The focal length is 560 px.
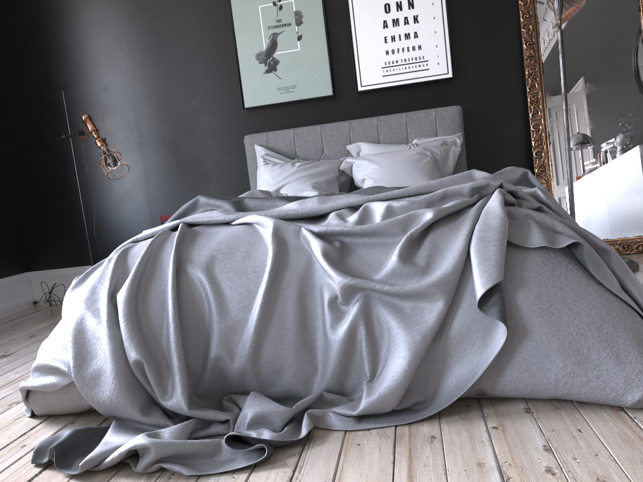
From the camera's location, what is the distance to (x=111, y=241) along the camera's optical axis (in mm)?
5126

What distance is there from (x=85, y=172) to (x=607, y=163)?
14.5ft

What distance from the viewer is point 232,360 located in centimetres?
198

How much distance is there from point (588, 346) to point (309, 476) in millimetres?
946

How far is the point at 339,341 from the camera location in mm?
1903

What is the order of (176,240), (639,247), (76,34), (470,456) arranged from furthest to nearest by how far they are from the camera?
(76,34) > (639,247) > (176,240) > (470,456)

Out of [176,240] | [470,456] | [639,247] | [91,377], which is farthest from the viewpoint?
[639,247]

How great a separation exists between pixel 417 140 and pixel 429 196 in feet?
7.76

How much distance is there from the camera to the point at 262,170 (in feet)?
14.0

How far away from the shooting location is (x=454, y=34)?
14.6ft

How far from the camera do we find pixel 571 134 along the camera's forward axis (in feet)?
14.1

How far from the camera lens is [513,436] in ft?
5.33

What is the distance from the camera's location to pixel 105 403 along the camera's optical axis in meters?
1.92

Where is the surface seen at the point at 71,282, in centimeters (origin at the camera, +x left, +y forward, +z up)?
(235, 522, -28)

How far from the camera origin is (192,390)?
2.00 m

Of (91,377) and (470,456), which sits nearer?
(470,456)

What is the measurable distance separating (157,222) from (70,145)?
1064 millimetres

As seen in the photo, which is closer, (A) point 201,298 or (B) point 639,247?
(A) point 201,298

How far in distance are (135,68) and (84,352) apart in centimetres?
355

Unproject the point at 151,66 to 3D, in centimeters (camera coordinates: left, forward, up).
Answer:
(149, 485, 162)

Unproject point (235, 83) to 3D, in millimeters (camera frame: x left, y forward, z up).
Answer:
(733, 4760, 1440)

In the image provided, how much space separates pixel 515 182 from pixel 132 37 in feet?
12.5

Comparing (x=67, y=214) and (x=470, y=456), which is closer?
(x=470, y=456)
